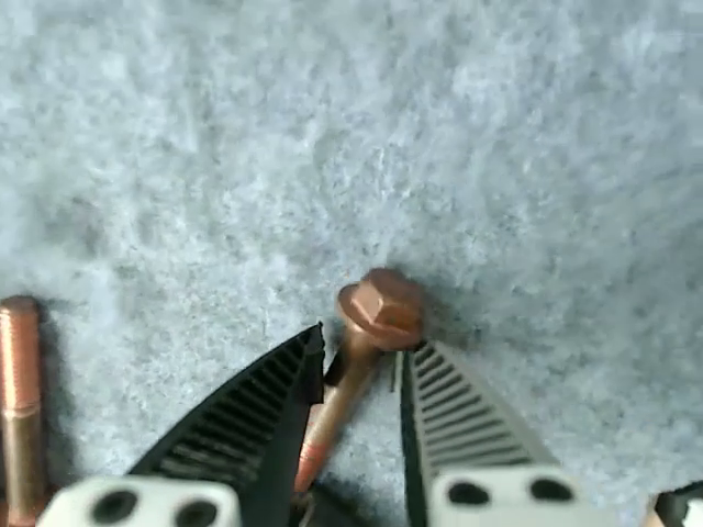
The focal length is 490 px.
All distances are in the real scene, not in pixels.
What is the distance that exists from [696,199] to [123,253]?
0.125 m

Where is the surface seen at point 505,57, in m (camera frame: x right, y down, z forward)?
(0.029, -0.039, 0.094)

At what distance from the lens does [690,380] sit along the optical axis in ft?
0.389

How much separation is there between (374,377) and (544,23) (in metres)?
0.085

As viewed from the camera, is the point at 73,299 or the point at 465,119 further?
the point at 73,299

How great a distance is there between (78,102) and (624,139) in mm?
111

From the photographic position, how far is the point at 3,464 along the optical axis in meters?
0.144

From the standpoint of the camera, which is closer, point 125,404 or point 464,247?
point 464,247

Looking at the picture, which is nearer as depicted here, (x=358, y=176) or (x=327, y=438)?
(x=358, y=176)

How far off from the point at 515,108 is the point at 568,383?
68 millimetres

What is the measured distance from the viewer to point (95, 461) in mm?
144

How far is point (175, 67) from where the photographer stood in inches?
3.89

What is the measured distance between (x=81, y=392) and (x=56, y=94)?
0.077m

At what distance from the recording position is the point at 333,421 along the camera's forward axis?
125 mm

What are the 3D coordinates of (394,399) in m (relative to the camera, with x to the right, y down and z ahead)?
(0.011, 0.035, 0.127)

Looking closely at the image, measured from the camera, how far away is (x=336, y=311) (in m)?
0.118

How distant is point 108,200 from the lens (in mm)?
111

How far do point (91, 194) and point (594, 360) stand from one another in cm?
12.2

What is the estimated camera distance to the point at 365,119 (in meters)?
0.100

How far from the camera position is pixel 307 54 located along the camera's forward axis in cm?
9.6

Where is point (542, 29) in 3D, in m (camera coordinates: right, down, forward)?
(0.035, -0.043, 0.091)
